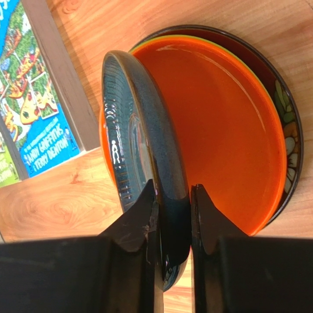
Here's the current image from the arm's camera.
Quick one: is the dark red patterned plate at [290, 131] leftward of the tool tip? Answer in JSON. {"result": false}
Along the approach direction, how far must the gripper still advance to reach the dark red patterned plate at [290, 131] in inches? Answer in JSON. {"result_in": 1.2}
Check whether the orange plate at [224, 124] lies right of the TCP. Answer in JSON. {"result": true}
What's the remaining forward stroke to the orange plate at [224, 124] in inches? Answer in JSON. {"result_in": 1.6}
